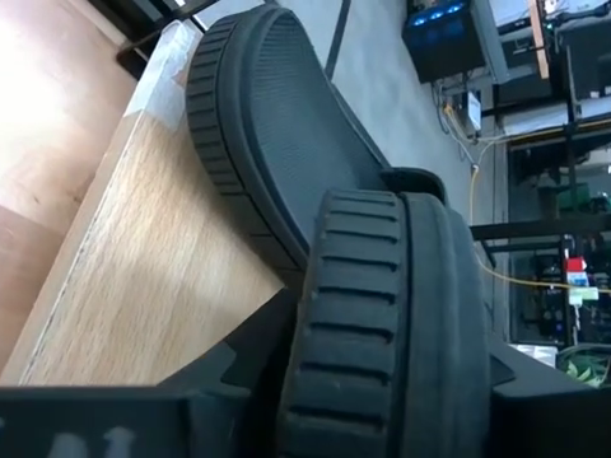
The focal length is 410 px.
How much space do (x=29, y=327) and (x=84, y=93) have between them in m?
0.101

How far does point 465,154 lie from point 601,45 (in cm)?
128.1

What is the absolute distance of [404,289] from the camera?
67mm

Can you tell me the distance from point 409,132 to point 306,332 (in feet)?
9.459

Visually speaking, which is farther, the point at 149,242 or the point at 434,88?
the point at 434,88

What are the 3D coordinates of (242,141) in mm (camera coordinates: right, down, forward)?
(-19, -27, 128)

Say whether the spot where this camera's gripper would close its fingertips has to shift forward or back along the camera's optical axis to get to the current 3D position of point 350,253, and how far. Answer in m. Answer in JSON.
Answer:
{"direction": "back", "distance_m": 0.038}

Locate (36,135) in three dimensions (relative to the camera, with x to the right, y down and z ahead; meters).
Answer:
(-0.100, -0.035, 0.151)

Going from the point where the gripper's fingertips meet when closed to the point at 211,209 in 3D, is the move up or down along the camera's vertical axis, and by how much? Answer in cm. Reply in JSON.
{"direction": "up", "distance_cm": 2.8}

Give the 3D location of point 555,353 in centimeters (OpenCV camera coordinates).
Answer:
(27.1, 13.4, 44.2)

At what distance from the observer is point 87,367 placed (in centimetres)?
11.4

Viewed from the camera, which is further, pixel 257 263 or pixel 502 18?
pixel 502 18

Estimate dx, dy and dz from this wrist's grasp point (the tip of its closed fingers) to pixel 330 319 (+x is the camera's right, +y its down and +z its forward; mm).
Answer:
(-6, -6, -46)

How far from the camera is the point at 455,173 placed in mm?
3582

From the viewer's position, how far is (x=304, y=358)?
61 mm

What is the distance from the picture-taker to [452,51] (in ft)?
9.334

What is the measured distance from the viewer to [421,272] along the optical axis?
0.223 feet

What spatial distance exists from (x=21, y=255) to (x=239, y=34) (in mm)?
107

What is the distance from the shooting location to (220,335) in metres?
0.157

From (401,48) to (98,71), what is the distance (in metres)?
2.985

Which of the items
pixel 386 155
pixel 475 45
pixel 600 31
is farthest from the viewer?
pixel 600 31

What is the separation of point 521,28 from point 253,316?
358.3cm

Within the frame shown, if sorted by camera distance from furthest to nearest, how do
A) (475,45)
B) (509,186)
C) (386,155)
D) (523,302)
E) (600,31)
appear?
(509,186), (523,302), (600,31), (475,45), (386,155)

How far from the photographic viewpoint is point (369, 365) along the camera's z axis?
59 millimetres

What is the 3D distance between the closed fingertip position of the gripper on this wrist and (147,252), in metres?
0.067

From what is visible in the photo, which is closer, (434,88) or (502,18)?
(502,18)

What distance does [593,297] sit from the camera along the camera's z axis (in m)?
3.495
